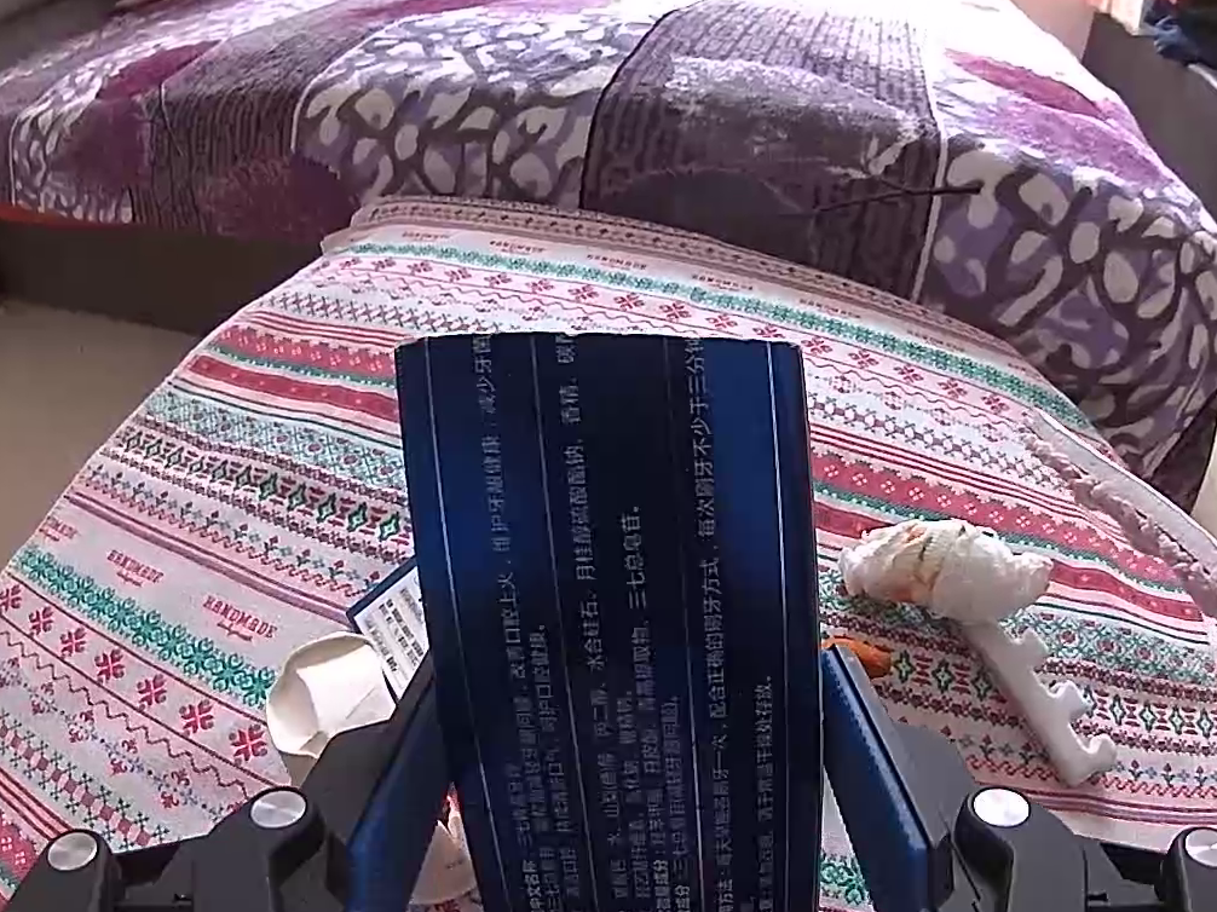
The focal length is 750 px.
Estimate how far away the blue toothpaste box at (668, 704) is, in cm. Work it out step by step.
True size: about 5.4 cm
Edges: (441, 719), (821, 695)
Apparent size = sqrt((821 - 441)^2 + (719 - 695)^2) = 381 px
Depth = focal length * true size / apparent size = 750 * 5.4 / 381 = 10.6 cm
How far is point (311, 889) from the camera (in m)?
0.065
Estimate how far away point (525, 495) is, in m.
0.098
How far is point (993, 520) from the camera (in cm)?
33.8
